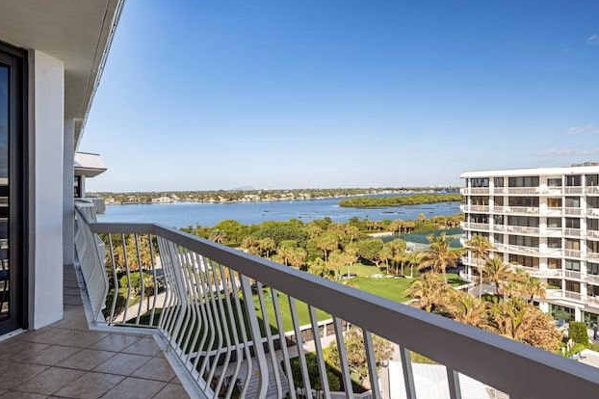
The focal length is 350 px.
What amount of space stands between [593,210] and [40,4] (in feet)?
89.5

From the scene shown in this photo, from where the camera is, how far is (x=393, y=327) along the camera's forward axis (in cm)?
75

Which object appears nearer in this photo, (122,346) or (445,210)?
(122,346)

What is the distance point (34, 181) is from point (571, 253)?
29.2m

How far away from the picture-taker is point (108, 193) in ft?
62.9

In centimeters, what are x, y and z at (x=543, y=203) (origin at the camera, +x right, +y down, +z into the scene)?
(1580, 29, 2293)

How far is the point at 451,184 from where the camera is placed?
28.4 m

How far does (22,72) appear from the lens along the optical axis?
3301 millimetres

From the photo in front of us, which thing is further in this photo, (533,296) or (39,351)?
(533,296)

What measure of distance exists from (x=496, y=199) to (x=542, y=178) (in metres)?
4.10

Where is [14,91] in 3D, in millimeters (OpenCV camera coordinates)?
(-2602, -990, 3235)

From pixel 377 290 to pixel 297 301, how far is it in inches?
982

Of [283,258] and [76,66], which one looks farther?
[283,258]

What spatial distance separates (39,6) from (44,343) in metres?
2.70

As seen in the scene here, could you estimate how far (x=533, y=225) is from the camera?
24.2 meters

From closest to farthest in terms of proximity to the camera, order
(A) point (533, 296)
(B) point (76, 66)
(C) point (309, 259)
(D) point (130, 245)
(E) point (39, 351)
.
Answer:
(E) point (39, 351)
(B) point (76, 66)
(D) point (130, 245)
(A) point (533, 296)
(C) point (309, 259)

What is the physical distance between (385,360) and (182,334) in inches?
61.2

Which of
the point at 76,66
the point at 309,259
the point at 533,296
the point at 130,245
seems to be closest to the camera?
the point at 76,66

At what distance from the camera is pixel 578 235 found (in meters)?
22.8

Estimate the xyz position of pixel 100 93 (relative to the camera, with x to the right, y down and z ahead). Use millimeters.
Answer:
(-3409, -1806, 6068)

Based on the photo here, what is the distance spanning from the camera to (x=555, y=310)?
2617 centimetres

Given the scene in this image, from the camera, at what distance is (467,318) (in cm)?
1586

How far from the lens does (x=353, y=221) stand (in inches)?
1436
